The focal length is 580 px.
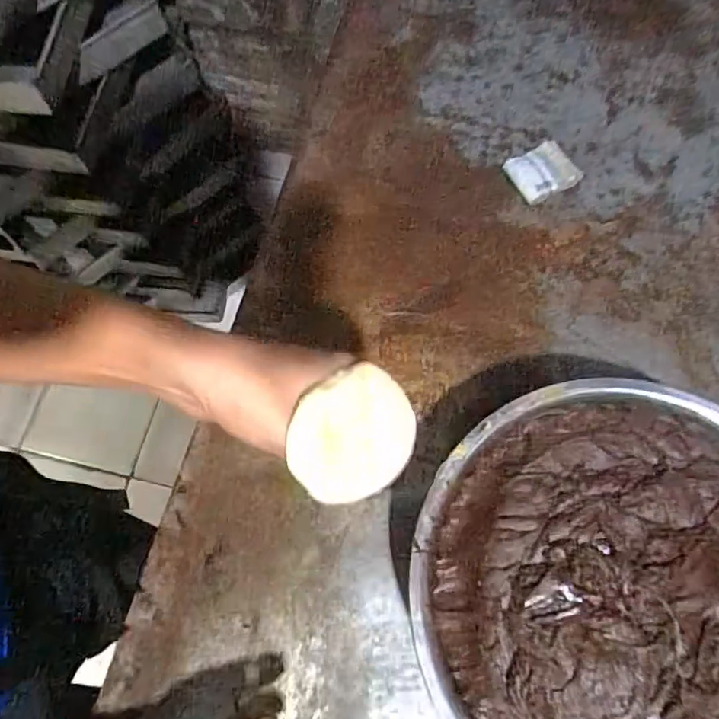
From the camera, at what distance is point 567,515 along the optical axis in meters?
0.502

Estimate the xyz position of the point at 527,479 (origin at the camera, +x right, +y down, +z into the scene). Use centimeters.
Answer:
(15.0, 10.7, 51.6)

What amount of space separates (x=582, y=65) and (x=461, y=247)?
1.177 feet

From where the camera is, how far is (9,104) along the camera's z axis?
831 millimetres

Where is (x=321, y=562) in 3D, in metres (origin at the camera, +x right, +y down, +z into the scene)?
(-0.040, 0.210, 0.597)

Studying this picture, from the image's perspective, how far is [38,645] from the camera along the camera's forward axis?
0.461 meters

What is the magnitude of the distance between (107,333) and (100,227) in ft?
2.717

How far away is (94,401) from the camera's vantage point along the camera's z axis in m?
1.457

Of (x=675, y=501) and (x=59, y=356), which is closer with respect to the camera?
(x=59, y=356)

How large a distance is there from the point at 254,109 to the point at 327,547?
3.932 ft

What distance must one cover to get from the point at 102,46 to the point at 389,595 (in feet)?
2.899

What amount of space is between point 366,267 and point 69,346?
45.7 centimetres

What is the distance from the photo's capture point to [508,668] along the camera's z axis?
466 millimetres

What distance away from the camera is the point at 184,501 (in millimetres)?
621

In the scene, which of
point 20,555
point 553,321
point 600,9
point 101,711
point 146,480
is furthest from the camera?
point 146,480

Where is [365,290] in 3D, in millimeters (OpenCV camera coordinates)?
(7, -85, 715)

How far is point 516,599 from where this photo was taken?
18.92 inches

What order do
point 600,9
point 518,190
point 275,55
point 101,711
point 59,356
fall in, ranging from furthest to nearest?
1. point 275,55
2. point 600,9
3. point 518,190
4. point 101,711
5. point 59,356

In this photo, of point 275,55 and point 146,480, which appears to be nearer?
point 275,55

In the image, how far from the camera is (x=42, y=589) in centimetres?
48.4

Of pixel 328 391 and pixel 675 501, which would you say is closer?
pixel 328 391

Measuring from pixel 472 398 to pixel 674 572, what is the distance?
25.9 centimetres

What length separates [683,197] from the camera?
746 mm
